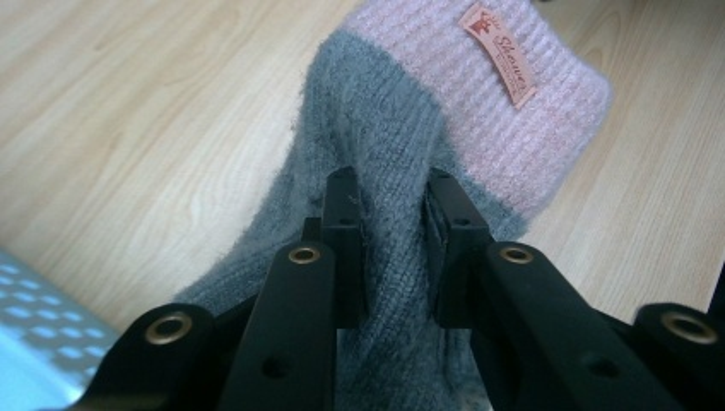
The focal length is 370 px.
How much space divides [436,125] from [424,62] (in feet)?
0.06

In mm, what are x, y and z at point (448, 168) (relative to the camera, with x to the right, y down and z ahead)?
(26, -11, 114)

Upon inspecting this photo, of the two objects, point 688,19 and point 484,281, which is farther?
point 688,19

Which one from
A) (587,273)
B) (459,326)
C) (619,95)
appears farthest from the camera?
(619,95)

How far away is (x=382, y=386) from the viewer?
9.1 cm

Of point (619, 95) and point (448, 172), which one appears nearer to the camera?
point (448, 172)

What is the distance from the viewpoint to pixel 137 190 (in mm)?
228

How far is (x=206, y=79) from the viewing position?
0.828ft

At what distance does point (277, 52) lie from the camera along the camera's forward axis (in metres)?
0.26

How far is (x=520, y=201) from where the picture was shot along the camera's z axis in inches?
4.61

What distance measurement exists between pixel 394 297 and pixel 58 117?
273 millimetres

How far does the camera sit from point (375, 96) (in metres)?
0.10

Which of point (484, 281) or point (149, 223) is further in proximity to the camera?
point (149, 223)

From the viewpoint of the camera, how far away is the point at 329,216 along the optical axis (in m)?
0.08

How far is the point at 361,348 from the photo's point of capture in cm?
9.0

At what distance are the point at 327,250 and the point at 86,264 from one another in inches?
8.16

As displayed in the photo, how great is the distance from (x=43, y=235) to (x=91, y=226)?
28 millimetres

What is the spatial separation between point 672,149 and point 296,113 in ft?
0.80

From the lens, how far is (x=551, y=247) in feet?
0.71

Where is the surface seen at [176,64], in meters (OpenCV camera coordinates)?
(-0.129, -0.098, 0.257)

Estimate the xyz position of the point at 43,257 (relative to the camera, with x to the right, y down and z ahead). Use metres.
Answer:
(-0.187, 0.030, 0.215)

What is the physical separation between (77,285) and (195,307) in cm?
19.9

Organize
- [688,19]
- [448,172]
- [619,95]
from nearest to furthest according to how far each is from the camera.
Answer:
[448,172], [619,95], [688,19]
